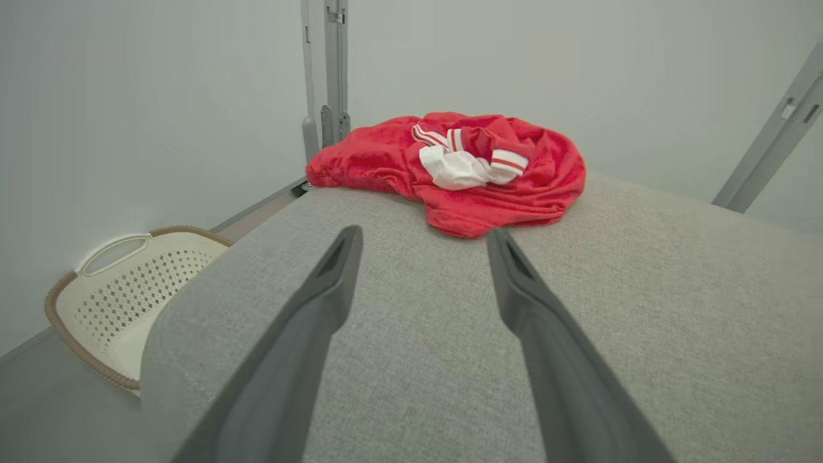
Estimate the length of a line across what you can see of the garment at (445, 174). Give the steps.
Real size ≈ 31.8 cm
Edges: (306, 167), (585, 182)
Apparent size = √((585 − 306)² + (182 − 167)²) = 279 px
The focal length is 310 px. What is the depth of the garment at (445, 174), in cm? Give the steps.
Distance = focal length × real size / apparent size = 310 × 31.8 / 279 = 35.3 cm
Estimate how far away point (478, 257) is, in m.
0.279
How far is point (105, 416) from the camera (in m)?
0.483
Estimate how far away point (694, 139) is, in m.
0.635
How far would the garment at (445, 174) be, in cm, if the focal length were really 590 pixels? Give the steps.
Distance = focal length × real size / apparent size = 590 × 31.8 / 279 = 67.2 cm
